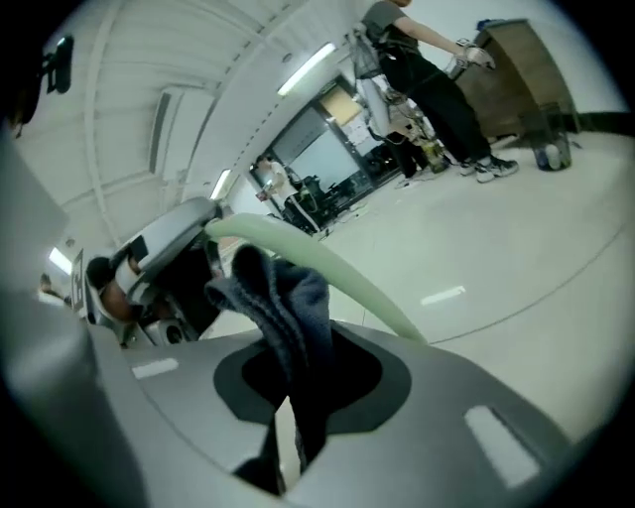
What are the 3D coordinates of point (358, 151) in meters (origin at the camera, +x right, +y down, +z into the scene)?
(0.875, -2.105, 2.851)

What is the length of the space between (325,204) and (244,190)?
115.68 inches

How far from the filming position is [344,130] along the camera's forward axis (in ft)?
8.95

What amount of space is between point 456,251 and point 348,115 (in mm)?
3552

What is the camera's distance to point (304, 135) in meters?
3.10

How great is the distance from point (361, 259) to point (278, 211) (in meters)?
3.74

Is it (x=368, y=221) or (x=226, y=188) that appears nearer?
(x=368, y=221)

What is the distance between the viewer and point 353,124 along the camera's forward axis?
258.9 centimetres

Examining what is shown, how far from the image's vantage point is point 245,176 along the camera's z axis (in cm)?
388.0

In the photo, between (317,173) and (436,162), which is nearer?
(436,162)

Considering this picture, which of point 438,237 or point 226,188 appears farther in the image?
point 226,188

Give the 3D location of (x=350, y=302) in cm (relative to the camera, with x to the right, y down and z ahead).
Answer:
(12.6, 20.8, 55.6)

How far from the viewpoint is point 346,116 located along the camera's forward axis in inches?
100.21

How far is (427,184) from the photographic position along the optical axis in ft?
3.70

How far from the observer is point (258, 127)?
2866 mm

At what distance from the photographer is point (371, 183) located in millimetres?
3086

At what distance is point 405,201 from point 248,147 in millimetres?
3993
